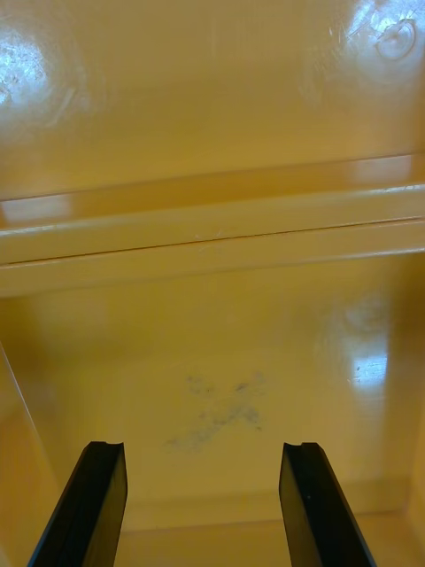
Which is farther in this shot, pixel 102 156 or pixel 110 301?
pixel 110 301

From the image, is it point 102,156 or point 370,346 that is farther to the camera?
point 370,346

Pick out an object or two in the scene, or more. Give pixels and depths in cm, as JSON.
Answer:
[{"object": "yellow bin", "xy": [212, 337], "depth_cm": 23.9}]

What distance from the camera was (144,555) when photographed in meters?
0.303

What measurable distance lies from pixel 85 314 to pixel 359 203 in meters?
0.176

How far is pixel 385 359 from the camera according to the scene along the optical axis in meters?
0.249

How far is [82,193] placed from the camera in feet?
0.639

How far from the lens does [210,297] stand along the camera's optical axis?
22.7 centimetres

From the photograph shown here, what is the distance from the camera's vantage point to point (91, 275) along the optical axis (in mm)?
150

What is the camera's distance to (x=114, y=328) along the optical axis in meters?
0.234

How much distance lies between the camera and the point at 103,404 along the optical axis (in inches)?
10.20

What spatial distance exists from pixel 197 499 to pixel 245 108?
0.305 m

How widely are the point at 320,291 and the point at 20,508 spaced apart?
0.258m

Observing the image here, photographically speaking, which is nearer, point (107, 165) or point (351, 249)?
point (351, 249)

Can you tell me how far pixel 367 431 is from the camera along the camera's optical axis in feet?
0.905

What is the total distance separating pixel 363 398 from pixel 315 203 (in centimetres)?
18.7

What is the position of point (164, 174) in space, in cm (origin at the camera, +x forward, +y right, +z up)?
(19.6, -2.3, 6.1)

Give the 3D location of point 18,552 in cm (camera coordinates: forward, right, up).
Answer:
(23.7, -12.8, -18.4)
